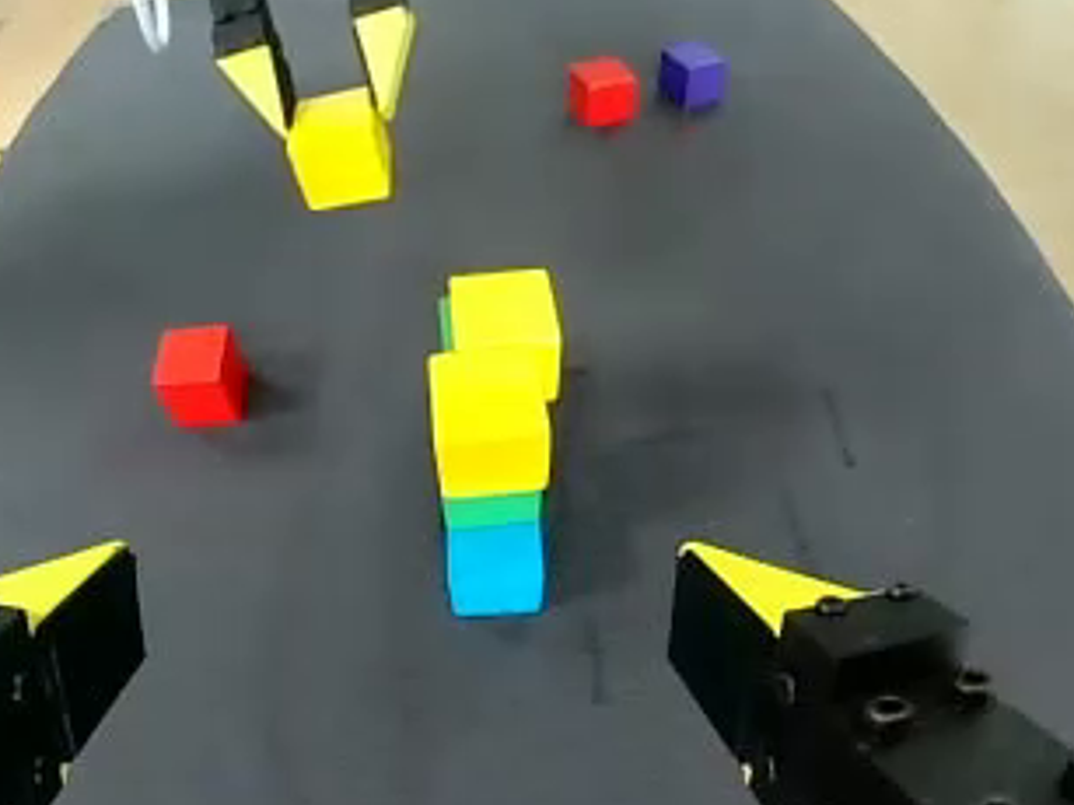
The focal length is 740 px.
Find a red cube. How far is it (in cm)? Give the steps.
Location: (194, 372)
Edge pixels: (201, 327), (201, 425)
Size in the image = 425 - 327 = 98 px
Physical size ≈ 4.1 cm
Depth = focal length * physical size / size in the image = 740 * 4.1 / 98 = 31.0 cm
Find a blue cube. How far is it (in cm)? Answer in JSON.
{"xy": [491, 558], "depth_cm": 22.2}
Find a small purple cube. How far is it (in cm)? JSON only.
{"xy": [694, 75], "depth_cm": 41.7}
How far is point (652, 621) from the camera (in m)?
0.227
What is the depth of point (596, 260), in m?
0.350
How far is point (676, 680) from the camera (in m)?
0.210
